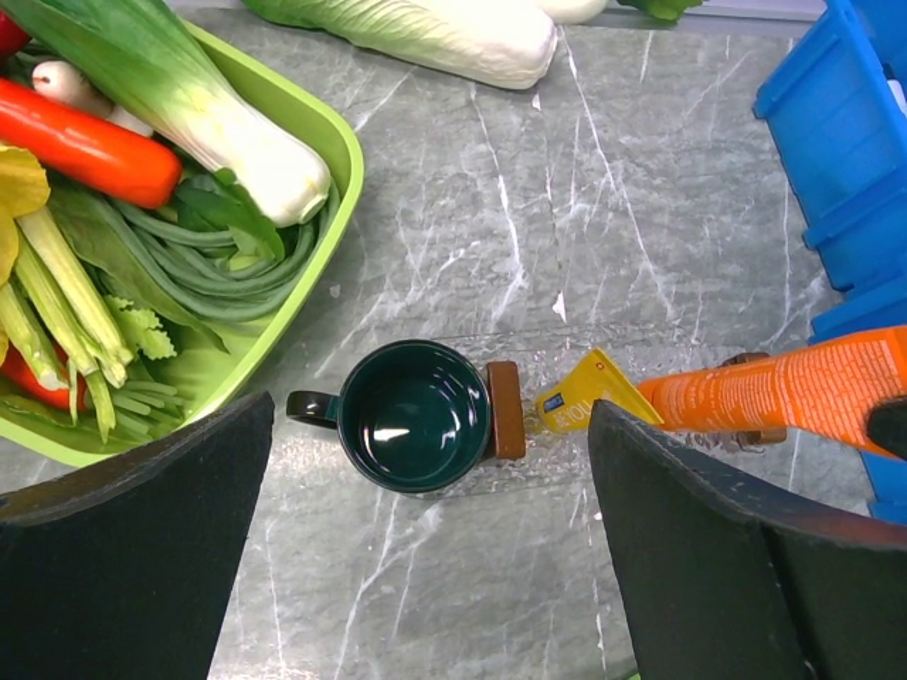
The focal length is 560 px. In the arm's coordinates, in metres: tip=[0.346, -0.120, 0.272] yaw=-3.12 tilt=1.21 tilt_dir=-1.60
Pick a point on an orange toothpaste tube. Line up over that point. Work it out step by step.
Orange toothpaste tube: pixel (824, 388)
Where the gripper would land: (397, 476)
Offset right in the image ≈ 0.143 m
Offset up in the image ≈ 0.018 m
Image right, in the arm's axes = (cos(yaw), sin(yaw)) = (cos(-3.12), sin(-3.12)) = (-1.000, -0.022)
Image up, in the arm's axes = (-sin(yaw), cos(yaw)) = (0.022, -1.000)
Move = offset right × image right + offset up × image up = 0.143 × (-1.000, -0.022) + 0.018 × (0.022, -1.000) = (-0.143, -0.021) m
Target = tip + move = (0.346, -0.120) + (-0.143, -0.021) = (0.203, -0.141) m
Distance to move = √((-0.143)² + (-0.021)²) = 0.145 m
Lined up before the move (within 0.02 m)? 0.145 ≥ 0.02, so no
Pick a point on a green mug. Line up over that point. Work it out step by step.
Green mug: pixel (411, 411)
Where the gripper would land: (397, 476)
Offset right in the image ≈ 0.010 m
Offset up in the image ≈ 0.049 m
Image right, in the arm's axes = (cos(yaw), sin(yaw)) = (cos(-3.12), sin(-3.12)) = (-1.000, -0.022)
Image up, in the arm's axes = (-sin(yaw), cos(yaw)) = (0.022, -1.000)
Move = offset right × image right + offset up × image up = 0.010 × (-1.000, -0.022) + 0.049 × (0.022, -1.000) = (-0.009, -0.049) m
Target = tip + move = (0.346, -0.120) + (-0.009, -0.049) = (0.337, -0.169) m
Distance to move = √((-0.009)² + (-0.049)²) = 0.050 m
Lined up before the move (within 0.02 m)? 0.050 ≥ 0.02, so no
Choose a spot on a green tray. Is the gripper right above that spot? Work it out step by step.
Green tray: pixel (206, 374)
Where the gripper would land: (397, 476)
Offset right in the image ≈ -0.135 m
Offset up in the image ≈ 0.072 m
Image right, in the arm's axes = (cos(yaw), sin(yaw)) = (cos(-3.12), sin(-3.12)) = (-1.000, -0.022)
Image up, in the arm's axes = (-sin(yaw), cos(yaw)) = (0.022, -1.000)
Move = offset right × image right + offset up × image up = -0.135 × (-1.000, -0.022) + 0.072 × (0.022, -1.000) = (0.137, -0.069) m
Target = tip + move = (0.346, -0.120) + (0.137, -0.069) = (0.483, -0.189) m
Distance to move = √(0.137² + (-0.069)²) = 0.153 m
Lined up (within 0.02 m)? 0.153 ≥ 0.02, so no
